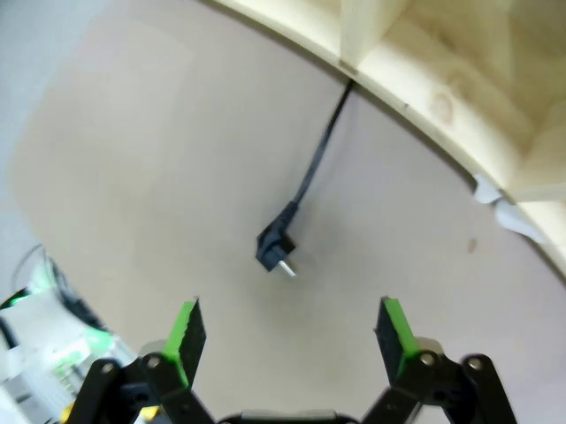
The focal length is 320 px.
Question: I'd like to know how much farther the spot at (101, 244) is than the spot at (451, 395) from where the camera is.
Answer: 11 inches

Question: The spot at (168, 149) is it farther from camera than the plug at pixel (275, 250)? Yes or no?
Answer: Yes

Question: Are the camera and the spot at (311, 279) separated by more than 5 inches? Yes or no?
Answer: Yes

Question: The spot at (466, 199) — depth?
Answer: 12 inches

